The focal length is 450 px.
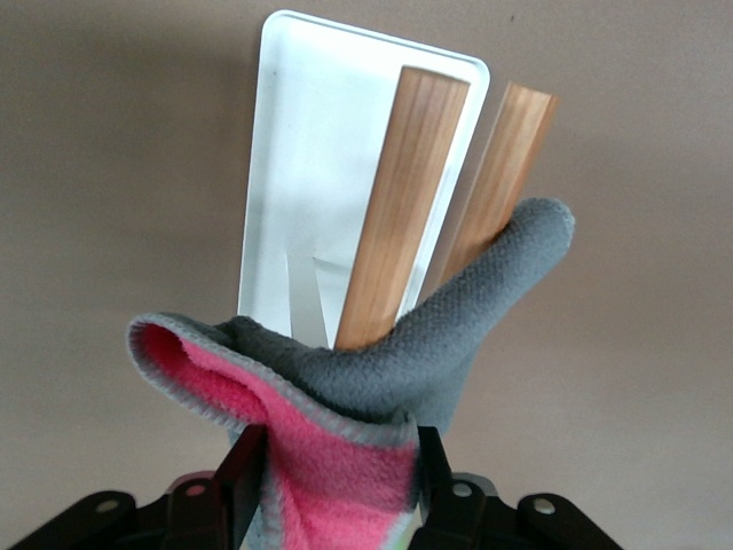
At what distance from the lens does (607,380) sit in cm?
37.2

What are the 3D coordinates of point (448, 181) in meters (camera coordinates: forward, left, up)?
(0.237, -0.042, 0.052)

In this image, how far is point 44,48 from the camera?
0.175m

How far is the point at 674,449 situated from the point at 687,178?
0.332 meters

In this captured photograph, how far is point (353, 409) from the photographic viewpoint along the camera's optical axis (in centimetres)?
11.7

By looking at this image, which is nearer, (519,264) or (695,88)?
(519,264)

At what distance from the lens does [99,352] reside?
0.257 metres

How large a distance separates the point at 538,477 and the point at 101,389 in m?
0.396

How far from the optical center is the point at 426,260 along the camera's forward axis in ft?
0.859

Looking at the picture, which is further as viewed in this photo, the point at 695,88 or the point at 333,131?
the point at 695,88

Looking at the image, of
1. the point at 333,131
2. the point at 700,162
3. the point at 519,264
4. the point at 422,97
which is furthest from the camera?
the point at 700,162

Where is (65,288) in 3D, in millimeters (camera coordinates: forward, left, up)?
(232, 160, -4)

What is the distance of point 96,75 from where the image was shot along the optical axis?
182mm

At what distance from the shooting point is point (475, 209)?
0.138m

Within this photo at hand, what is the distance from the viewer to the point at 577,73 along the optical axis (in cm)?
22.2

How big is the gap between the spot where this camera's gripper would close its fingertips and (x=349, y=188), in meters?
0.126

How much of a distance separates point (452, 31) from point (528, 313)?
7.45 inches

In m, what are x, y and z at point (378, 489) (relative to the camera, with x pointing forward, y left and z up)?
(0.121, -0.002, -0.057)

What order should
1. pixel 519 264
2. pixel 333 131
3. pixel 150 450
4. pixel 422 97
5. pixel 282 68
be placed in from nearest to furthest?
pixel 422 97
pixel 519 264
pixel 282 68
pixel 333 131
pixel 150 450

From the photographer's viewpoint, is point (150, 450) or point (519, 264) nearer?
point (519, 264)

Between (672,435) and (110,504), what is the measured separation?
1.686 ft

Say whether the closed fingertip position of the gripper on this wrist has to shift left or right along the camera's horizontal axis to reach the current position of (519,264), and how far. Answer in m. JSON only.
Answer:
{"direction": "right", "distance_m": 0.055}

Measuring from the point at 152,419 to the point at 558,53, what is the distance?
323mm

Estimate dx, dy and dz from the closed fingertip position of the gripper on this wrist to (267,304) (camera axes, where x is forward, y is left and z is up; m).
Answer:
(0.093, 0.049, 0.048)

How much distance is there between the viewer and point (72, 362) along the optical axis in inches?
10.15

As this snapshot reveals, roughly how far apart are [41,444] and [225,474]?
9.68 inches

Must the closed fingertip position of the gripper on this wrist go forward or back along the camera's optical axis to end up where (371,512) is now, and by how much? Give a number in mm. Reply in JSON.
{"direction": "back", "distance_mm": 39}
